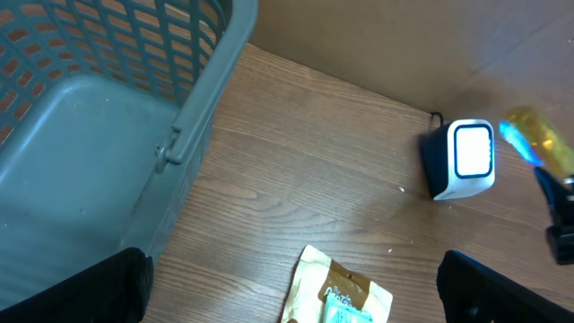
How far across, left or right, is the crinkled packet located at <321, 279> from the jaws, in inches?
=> 1.9 right
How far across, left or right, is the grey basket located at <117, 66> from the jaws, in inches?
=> 9.0 left
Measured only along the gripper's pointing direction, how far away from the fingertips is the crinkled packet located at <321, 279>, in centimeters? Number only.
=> 22.9
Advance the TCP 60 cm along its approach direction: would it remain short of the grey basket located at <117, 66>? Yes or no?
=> no
